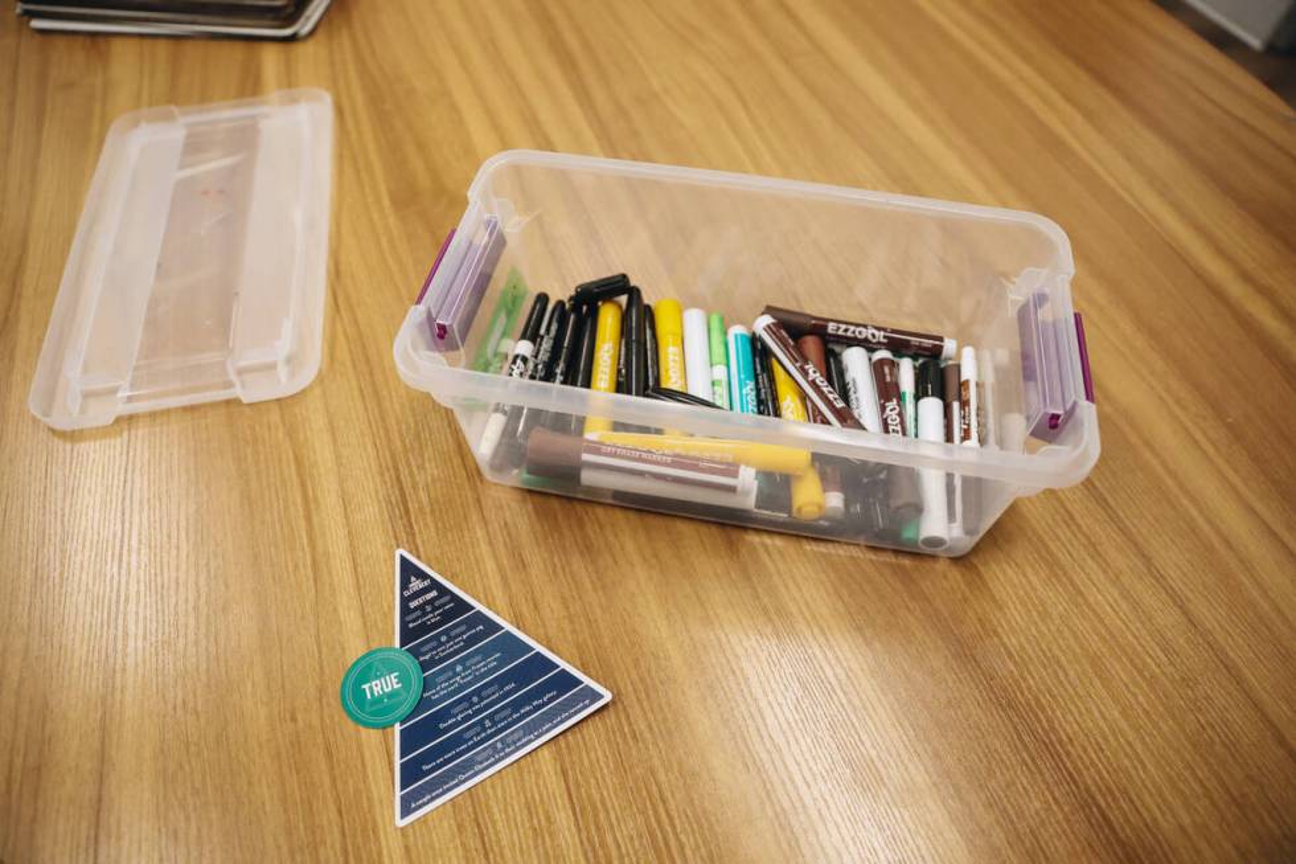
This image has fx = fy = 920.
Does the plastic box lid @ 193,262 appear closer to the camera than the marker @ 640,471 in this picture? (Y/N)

N.

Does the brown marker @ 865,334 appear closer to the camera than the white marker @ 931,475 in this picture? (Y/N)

N.

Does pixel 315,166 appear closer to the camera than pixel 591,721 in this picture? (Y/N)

N.

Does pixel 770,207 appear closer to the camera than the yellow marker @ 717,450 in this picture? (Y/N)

N.

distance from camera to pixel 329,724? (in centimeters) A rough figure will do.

~41 centimetres.

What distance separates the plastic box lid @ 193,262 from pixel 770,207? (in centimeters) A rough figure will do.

~36 centimetres.

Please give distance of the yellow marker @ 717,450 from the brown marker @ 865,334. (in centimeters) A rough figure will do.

~13 centimetres.

